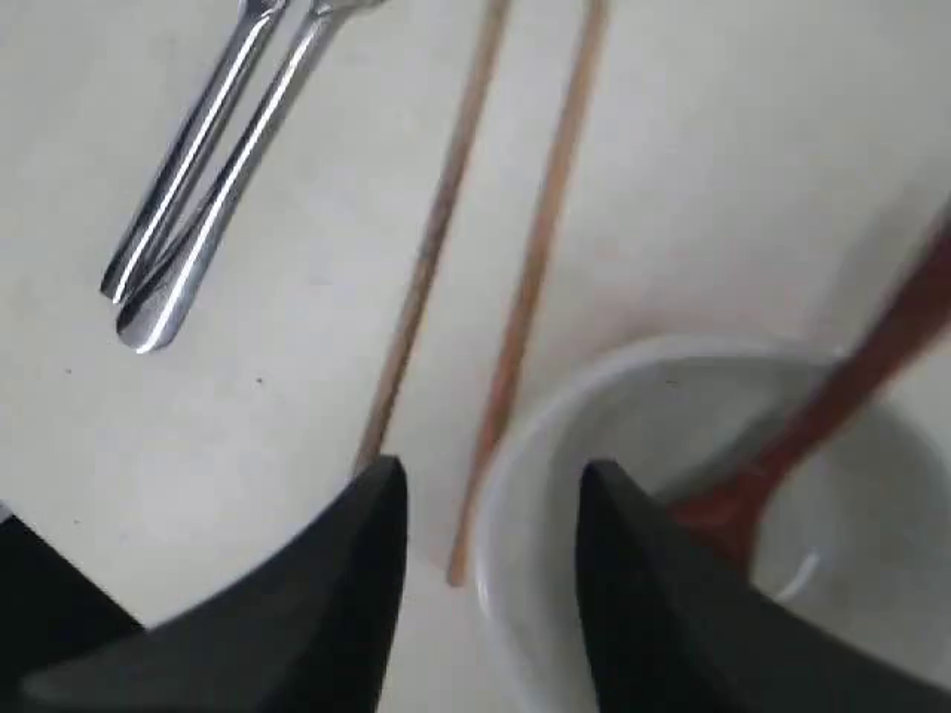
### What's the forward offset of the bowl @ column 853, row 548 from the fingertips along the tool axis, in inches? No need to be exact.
Around 3 inches.

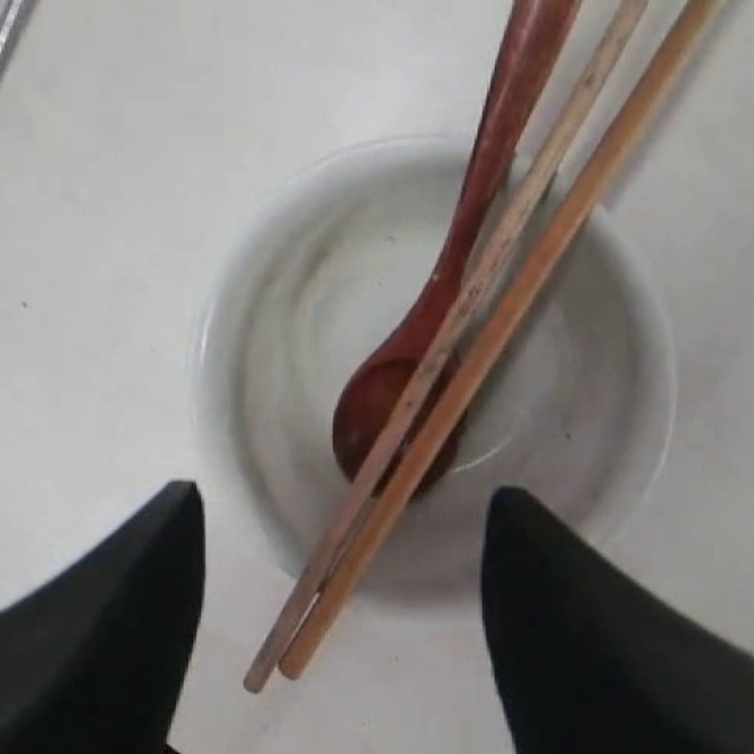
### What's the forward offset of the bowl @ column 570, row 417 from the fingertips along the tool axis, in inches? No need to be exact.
Around 4 inches.

